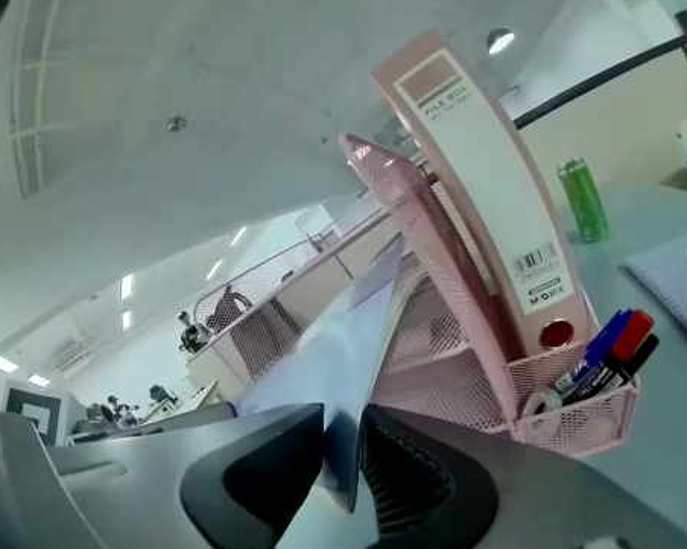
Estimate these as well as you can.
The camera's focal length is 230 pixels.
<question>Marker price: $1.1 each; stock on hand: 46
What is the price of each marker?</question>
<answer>$1.1 each</answer>
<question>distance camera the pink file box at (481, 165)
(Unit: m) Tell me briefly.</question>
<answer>0.13 meters or so.</answer>
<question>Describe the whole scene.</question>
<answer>A black-fingered gripper is holding some papers next to a pink mesh desk organizer with a file box and several markers in it. A green can stands on the table to the right. Behind is a bright room with white walls and ceiling lights, seen at a tilt.</answer>
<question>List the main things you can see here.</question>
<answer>File box, mesh organizer, papers, markers, green can, gripper</answer>
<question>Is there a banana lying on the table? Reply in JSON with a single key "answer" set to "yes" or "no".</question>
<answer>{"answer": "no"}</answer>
